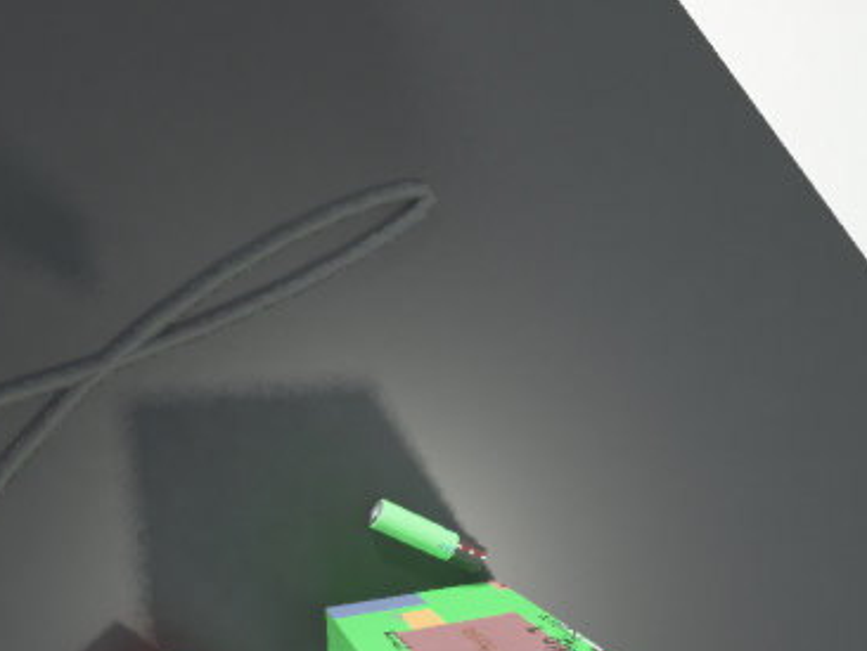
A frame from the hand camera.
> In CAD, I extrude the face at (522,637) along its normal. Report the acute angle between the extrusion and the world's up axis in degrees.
approximately 90°
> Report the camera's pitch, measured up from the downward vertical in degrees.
approximately 19°
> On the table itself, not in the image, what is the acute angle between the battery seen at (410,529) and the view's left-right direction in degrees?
approximately 28°
